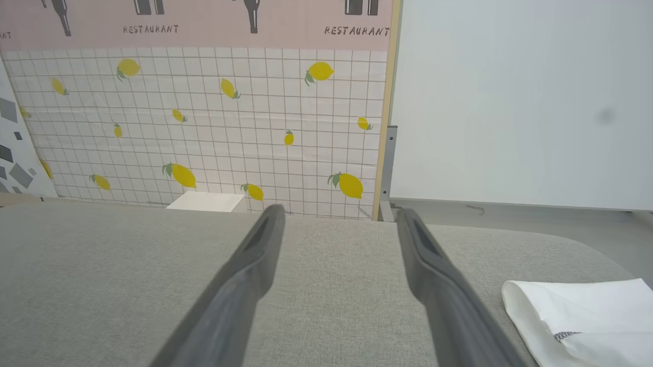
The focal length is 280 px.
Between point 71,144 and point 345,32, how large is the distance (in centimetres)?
103.7

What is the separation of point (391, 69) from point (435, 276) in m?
0.82

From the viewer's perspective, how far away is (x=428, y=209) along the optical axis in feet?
3.80

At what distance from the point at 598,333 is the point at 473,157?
3.003 ft

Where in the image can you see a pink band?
[192,16]

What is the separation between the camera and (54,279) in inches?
12.55

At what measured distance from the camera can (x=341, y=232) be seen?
0.42 metres

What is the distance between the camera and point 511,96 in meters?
0.94

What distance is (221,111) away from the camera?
90.5 centimetres

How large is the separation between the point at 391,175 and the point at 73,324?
3.246 feet

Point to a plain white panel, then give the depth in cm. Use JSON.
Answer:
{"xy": [537, 97], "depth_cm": 93.2}

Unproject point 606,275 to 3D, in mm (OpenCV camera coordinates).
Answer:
(374, 123, 360)

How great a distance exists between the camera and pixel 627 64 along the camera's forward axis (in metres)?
0.86

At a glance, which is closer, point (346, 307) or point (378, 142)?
point (346, 307)

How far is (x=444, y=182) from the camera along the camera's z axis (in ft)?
3.59

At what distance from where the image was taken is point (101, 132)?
985 millimetres

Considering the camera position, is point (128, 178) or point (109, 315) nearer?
point (109, 315)

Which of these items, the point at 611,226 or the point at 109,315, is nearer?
the point at 109,315

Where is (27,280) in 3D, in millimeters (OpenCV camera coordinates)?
(-345, 112, 316)
